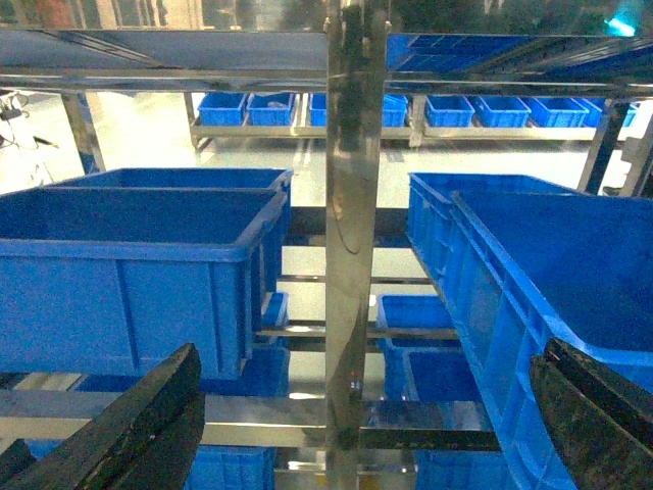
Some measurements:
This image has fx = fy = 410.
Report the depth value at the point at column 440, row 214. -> 69.6 cm.
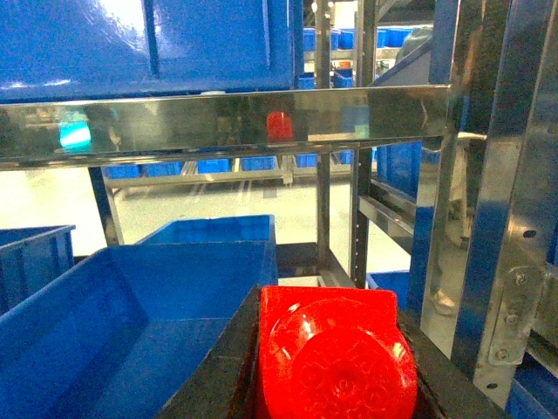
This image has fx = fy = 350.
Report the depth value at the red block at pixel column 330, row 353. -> 6.6 cm.
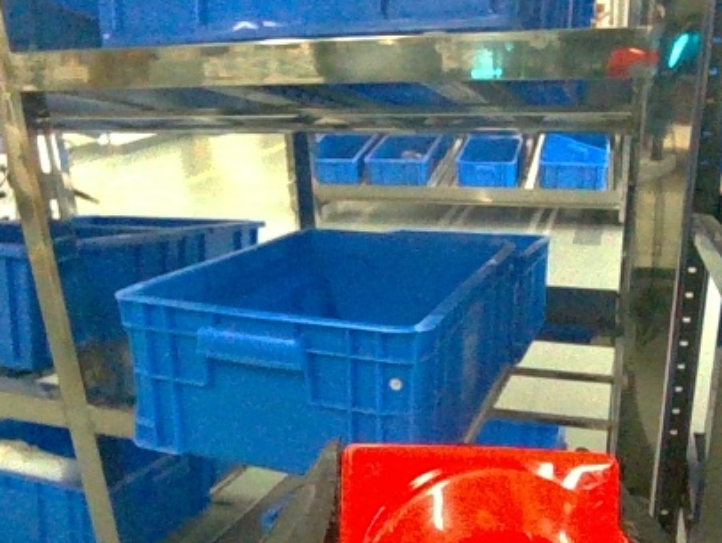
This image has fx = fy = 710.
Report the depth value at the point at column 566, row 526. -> 6.6 cm.
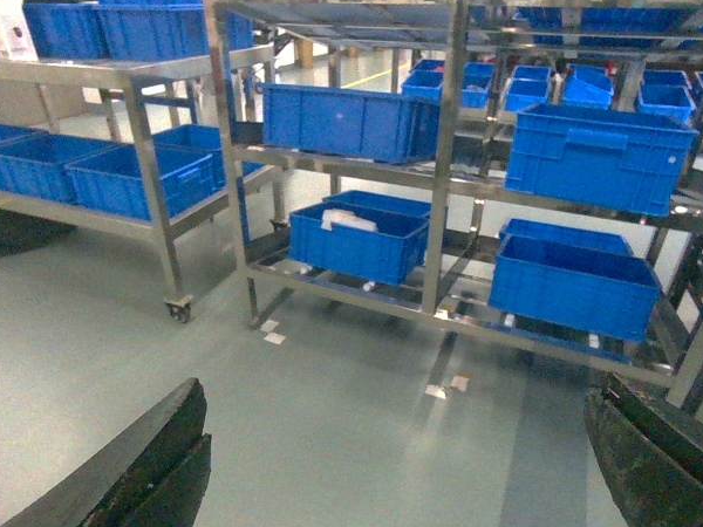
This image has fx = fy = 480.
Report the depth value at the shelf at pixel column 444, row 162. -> 114.7 cm.
